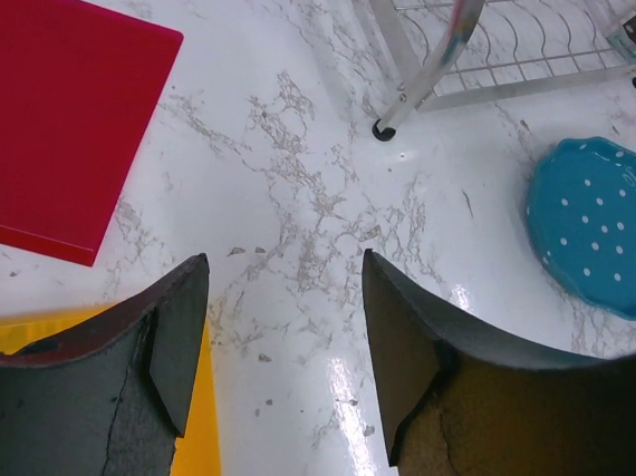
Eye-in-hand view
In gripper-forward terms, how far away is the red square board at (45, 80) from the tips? Around 10.0 inches.
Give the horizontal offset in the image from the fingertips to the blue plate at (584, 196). 12.6 inches right.
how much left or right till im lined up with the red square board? 8.5 inches left.
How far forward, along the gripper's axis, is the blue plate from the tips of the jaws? Around 8.9 inches.
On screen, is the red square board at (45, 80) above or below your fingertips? Above.
